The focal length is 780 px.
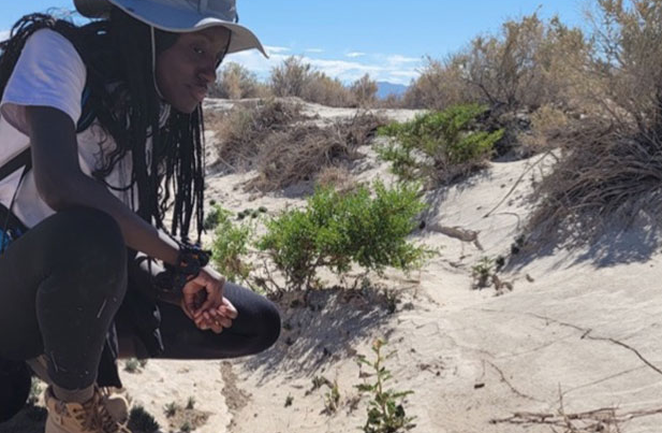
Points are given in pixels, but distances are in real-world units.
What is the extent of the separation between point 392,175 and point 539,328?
473 centimetres

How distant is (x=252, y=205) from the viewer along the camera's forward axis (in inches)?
348

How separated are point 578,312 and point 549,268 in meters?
0.98

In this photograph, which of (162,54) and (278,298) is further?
(278,298)

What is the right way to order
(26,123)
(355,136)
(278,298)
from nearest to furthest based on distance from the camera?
(26,123) < (278,298) < (355,136)

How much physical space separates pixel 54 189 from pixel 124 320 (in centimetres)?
93

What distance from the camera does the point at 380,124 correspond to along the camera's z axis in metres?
10.1

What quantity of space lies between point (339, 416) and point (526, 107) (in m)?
6.90

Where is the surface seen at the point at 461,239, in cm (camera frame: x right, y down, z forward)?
(97, 17, 586)

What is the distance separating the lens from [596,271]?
4266 millimetres

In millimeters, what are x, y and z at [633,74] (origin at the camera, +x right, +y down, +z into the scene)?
(2149, -1007, 5611)

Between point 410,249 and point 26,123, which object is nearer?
point 26,123

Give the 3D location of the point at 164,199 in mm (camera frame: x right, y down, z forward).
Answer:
(-617, -64, 2887)

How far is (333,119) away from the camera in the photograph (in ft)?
35.4

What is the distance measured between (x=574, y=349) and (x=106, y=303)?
2.01 m

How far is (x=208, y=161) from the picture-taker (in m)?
11.9

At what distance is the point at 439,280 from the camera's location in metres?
5.02

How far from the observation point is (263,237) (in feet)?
16.2

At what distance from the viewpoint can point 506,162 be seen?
24.7 ft

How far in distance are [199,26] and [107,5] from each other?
14.7 inches

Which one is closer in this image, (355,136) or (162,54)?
(162,54)

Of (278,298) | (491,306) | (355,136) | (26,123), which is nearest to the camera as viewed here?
(26,123)

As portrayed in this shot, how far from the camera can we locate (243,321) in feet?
10.5
